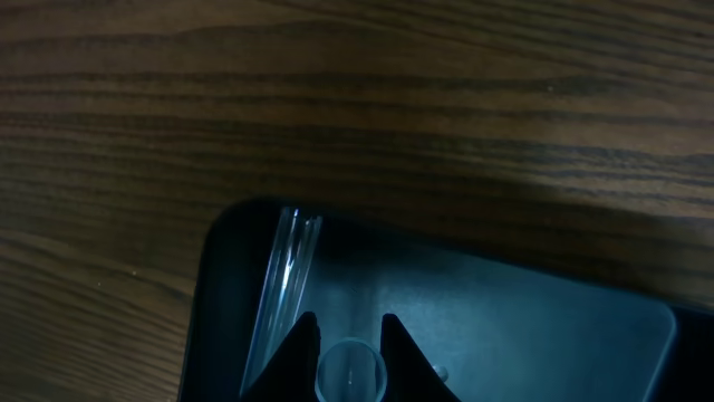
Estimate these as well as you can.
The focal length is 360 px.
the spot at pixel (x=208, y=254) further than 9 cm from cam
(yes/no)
yes

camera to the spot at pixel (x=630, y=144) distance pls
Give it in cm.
~13.6 cm

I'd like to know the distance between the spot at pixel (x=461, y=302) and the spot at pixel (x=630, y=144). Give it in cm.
~8.9 cm

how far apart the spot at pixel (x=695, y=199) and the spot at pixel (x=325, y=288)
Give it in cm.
~14.9 cm

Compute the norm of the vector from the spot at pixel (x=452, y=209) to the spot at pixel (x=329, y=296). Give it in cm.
~6.3 cm

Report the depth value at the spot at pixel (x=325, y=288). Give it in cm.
~15.5 cm

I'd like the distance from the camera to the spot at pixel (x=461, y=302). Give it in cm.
~15.0 cm

